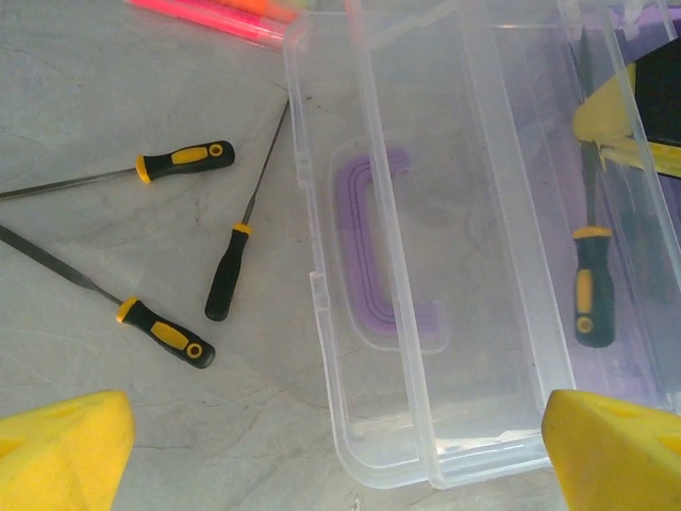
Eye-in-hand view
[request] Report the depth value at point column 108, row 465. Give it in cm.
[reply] 8.4 cm
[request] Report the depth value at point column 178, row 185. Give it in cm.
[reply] 27.3 cm
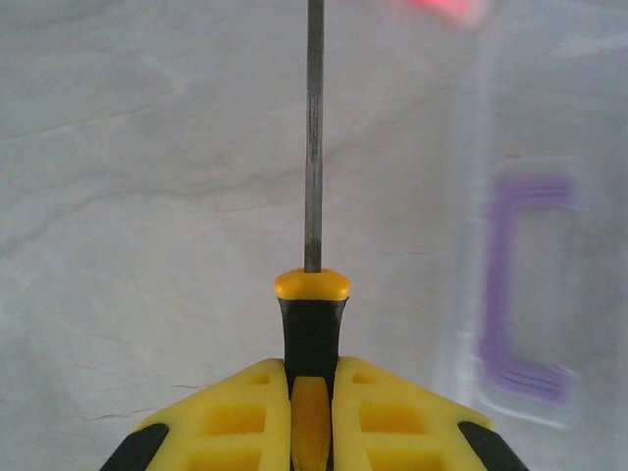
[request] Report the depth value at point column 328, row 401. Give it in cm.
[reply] 7.7 cm
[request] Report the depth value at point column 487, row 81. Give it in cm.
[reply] 23.6 cm
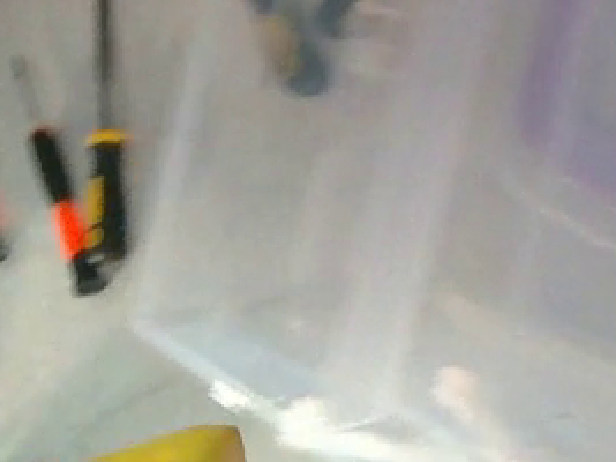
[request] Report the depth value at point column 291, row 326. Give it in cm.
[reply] 36.7 cm
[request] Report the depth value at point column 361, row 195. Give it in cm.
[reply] 34.2 cm
